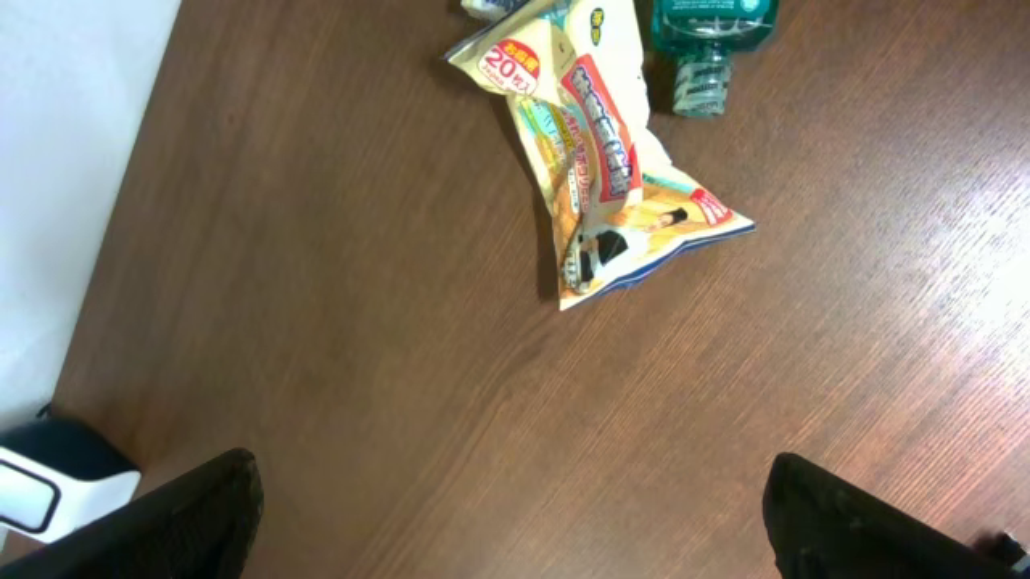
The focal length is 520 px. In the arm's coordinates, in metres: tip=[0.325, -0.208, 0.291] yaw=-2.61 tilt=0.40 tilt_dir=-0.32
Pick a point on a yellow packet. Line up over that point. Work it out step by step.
Yellow packet: at (556, 57)
Going straight down, the gripper lands at: (623, 286)
Offset right in the image ~ -0.039 m
Offset up in the image ~ 0.143 m
Image right, in the arm's axes = (cos(yaw), sin(yaw)) = (cos(-2.61), sin(-2.61)) = (-0.862, -0.507)
Image up, in the arm's axes = (-sin(yaw), cos(yaw)) = (0.507, -0.862)
Move = offset right * image right + offset up * image up = -0.039 * (-0.862, -0.507) + 0.143 * (0.507, -0.862) = (0.106, -0.103) m
Target = tip + move = (0.325, -0.208) + (0.106, -0.103) = (0.431, -0.311) m
Distance to move = sqrt(0.106**2 + (-0.103)**2) = 0.148 m
Lined up to begin with (within 0.02 m)? 0.148 >= 0.02, so no
